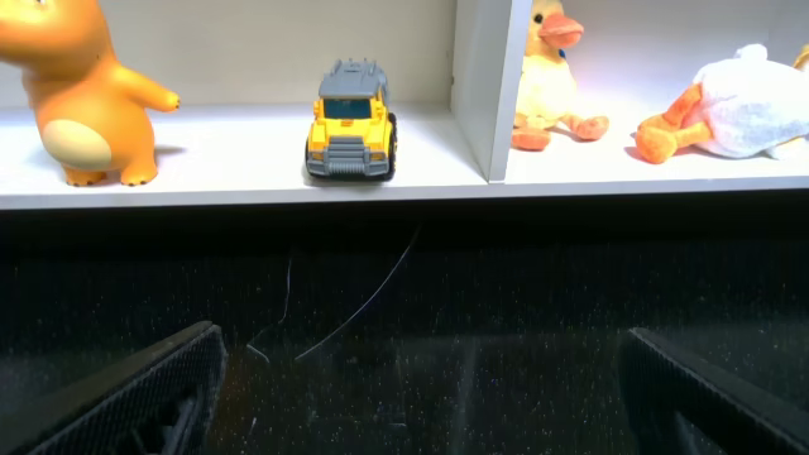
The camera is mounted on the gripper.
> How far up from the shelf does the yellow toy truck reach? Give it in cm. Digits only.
6.9
